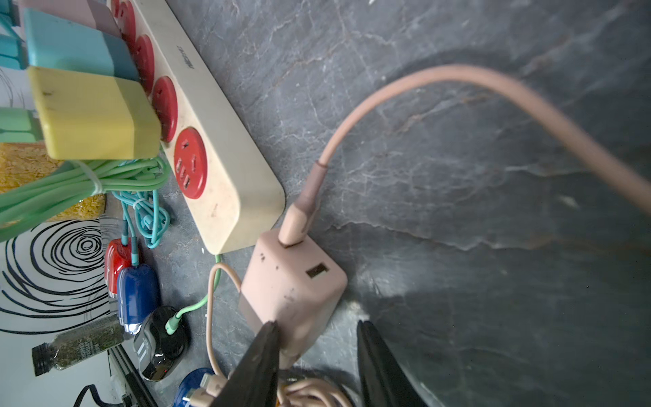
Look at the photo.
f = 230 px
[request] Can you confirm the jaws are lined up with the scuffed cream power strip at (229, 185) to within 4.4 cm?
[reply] No.
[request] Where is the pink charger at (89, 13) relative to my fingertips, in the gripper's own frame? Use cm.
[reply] Left 15.4 cm, up 12.5 cm, forward 12.4 cm.
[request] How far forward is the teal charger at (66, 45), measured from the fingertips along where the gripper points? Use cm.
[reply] Around 8.1 cm.
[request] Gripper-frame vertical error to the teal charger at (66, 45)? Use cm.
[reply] Up 10.4 cm.
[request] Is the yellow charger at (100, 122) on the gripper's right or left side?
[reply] Left.
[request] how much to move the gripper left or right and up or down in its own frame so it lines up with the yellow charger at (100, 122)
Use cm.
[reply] Left 10.7 cm, up 7.1 cm.
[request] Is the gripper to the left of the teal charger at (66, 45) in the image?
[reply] No.
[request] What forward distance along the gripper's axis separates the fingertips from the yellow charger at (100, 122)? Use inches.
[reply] Around 2.0 in.
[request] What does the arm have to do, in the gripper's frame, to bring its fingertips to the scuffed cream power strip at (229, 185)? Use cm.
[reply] Left 4.2 cm, up 4.7 cm, forward 3.5 cm.
